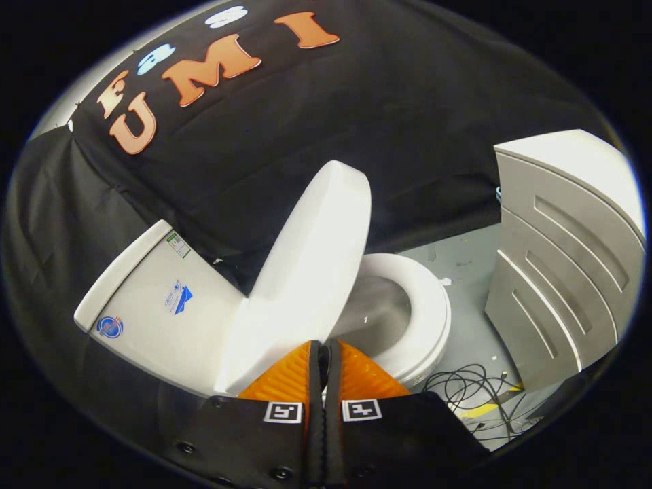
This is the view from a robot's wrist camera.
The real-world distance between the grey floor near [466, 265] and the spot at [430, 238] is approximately 29.3 cm.
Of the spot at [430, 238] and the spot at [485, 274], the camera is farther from the spot at [430, 238].
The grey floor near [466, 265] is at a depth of 85.9 cm.
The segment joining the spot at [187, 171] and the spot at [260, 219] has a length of 48.2 cm.
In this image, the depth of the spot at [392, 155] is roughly 85.7 cm.
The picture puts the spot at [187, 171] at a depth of 87.7 cm.
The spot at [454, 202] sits 99.4 cm from the camera.
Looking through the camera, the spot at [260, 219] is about 108.5 cm away.
